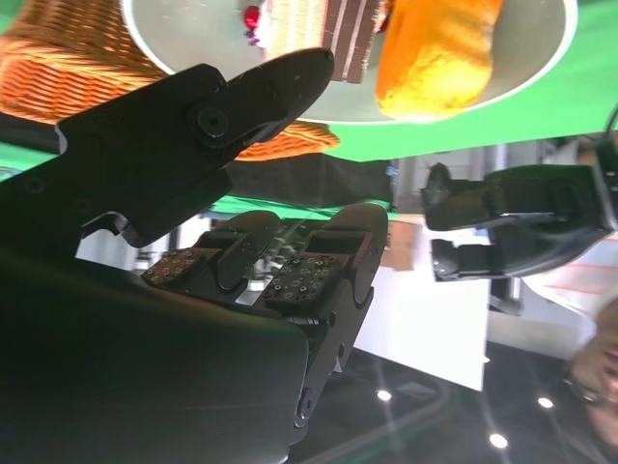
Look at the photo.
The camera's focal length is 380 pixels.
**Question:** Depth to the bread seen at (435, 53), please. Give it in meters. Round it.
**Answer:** 0.17 m

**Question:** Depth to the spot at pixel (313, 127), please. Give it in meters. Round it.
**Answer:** 0.33 m

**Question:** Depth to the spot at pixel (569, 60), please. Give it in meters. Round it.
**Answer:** 0.33 m

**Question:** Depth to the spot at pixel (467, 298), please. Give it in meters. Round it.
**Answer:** 2.27 m

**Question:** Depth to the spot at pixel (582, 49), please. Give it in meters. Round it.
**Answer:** 0.31 m

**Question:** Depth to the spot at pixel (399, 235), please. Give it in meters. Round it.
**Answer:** 2.38 m

